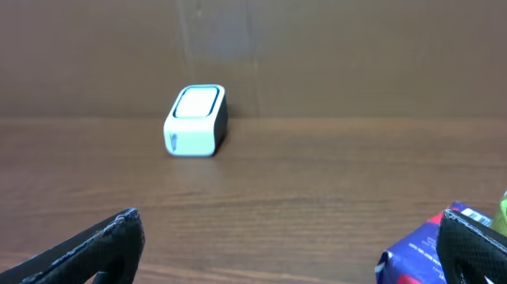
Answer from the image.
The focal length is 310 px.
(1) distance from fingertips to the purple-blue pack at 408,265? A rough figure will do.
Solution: Close to 19 cm.
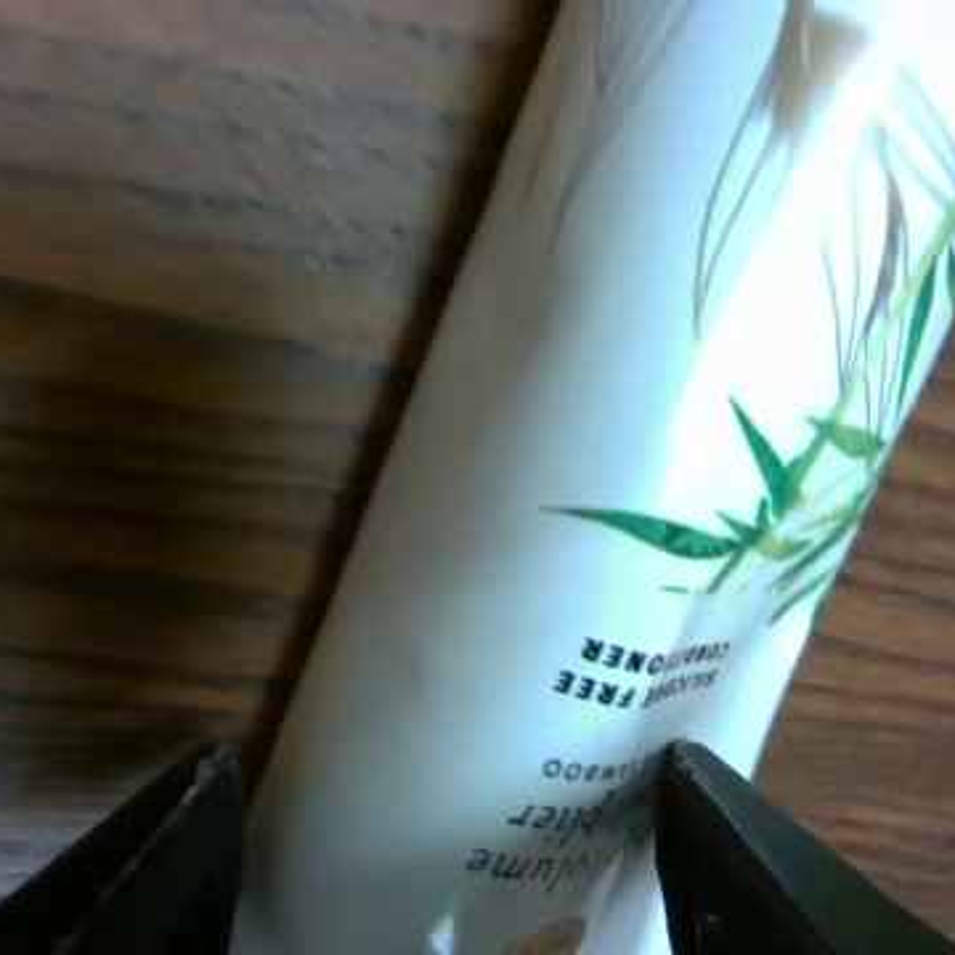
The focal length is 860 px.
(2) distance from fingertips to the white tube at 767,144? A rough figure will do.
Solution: Close to 7 cm.
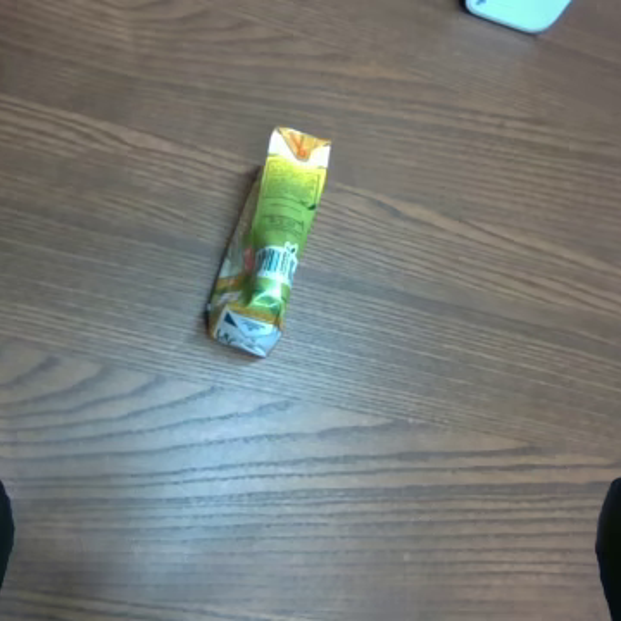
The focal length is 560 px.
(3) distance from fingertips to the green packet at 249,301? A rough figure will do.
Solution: Close to 22 cm.
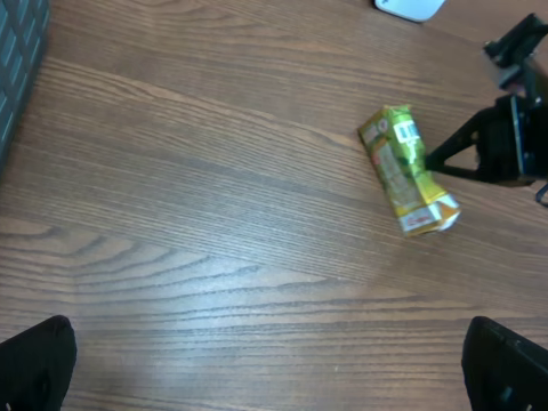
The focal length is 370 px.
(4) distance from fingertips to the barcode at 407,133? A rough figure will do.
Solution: Close to 34 cm.
